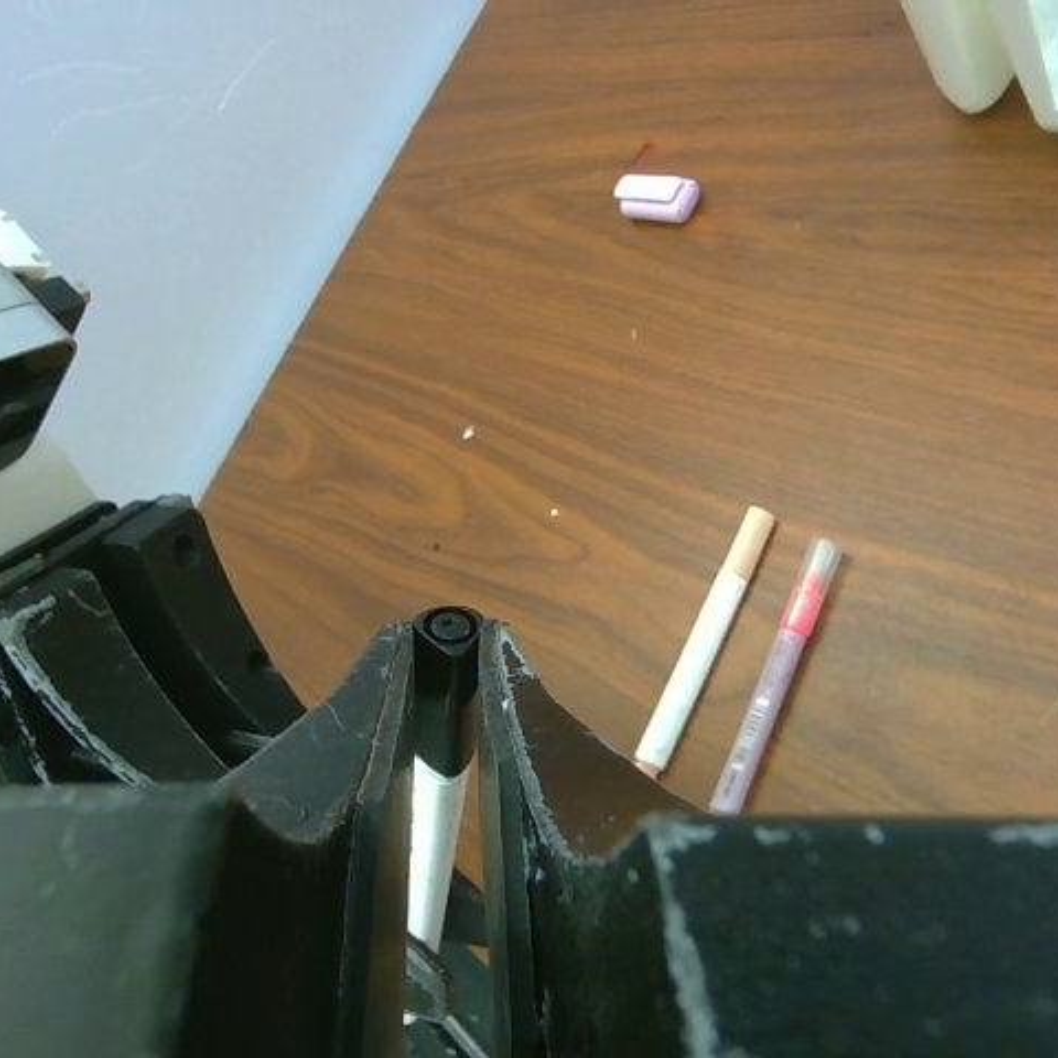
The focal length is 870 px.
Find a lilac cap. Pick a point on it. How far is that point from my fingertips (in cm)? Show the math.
Where the fingertips would meet: at (445, 647), depth ≈ 14.9 cm
Lilac cap: at (660, 199), depth ≈ 45.4 cm
Forward = object depth − fingertip depth = 45.4 − 14.9 = 30.5 cm
Right of the fingertips ≈ 11.0 cm
Down from the fingertips ≈ -19.9 cm
Total distance = √(forward² + right² + down²) = √(30.5² + 11.0² + (-19.9)²) = 38.0 cm
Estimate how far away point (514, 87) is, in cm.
60.1
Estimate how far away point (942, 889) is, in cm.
3.2
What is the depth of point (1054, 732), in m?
0.282
